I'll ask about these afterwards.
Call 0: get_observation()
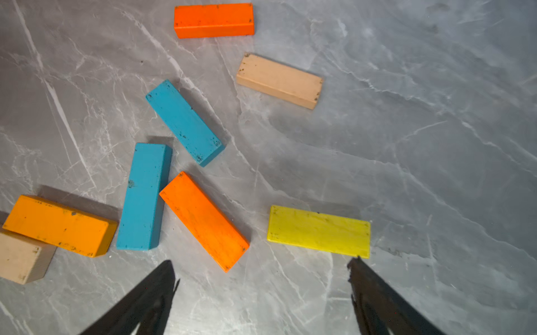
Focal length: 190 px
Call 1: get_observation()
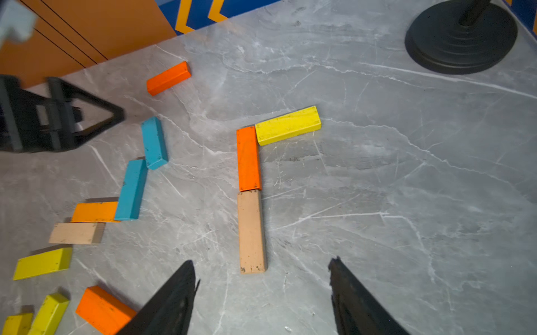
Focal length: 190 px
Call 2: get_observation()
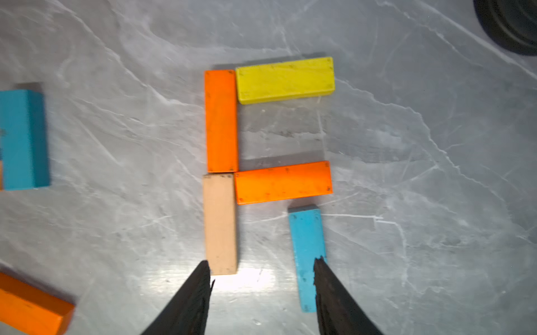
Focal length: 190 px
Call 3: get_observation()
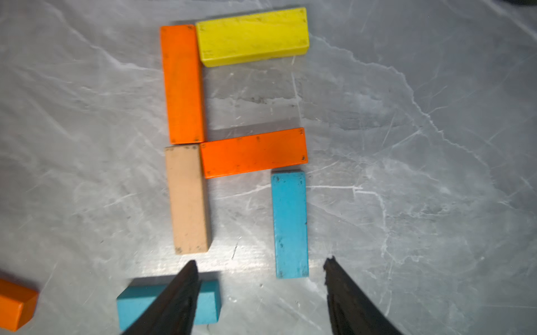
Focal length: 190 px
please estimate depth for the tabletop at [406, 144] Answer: 17.7 centimetres
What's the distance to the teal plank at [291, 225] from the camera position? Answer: 16.8 centimetres
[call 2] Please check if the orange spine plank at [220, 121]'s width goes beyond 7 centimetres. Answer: no
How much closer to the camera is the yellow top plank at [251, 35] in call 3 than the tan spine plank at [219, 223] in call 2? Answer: 2.4 centimetres
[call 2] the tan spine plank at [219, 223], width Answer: 3.2 centimetres
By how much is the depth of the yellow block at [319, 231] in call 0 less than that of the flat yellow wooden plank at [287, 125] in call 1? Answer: 10.1 centimetres
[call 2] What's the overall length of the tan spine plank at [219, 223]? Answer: 8.9 centimetres
